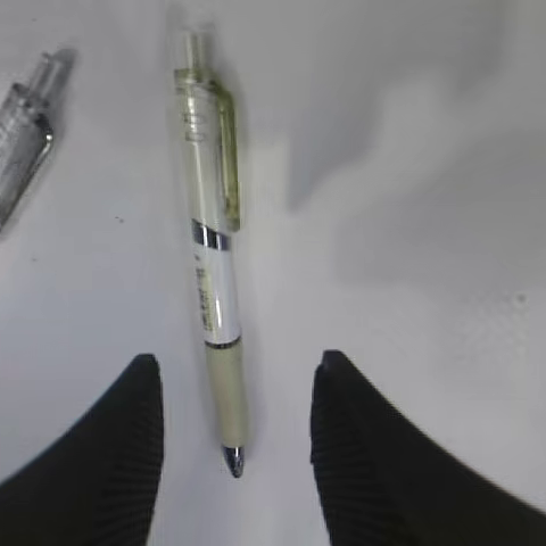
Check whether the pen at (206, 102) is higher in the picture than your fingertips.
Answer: Yes.
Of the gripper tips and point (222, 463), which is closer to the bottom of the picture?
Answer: Point (222, 463) is closer to the bottom edge than the gripper tips.
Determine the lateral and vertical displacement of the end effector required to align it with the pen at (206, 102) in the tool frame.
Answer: Shift 0.6 centimeters to the left and 4.7 centimeters up.
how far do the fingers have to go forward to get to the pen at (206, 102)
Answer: 5.8 centimeters or so.
